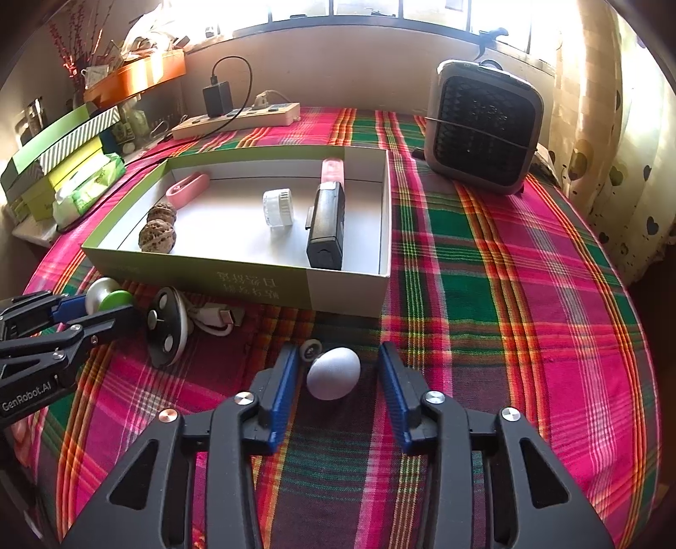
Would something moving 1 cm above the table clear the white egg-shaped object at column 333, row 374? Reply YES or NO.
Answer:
NO
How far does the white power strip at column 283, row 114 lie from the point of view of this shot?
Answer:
about 35.1 cm
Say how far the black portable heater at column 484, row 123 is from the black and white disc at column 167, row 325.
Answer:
about 29.2 cm
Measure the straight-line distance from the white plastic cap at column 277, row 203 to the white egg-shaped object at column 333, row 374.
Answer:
about 12.0 cm
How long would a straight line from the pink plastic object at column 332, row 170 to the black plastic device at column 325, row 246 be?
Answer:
about 8.7 cm
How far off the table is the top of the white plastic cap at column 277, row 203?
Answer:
about 2.9 cm
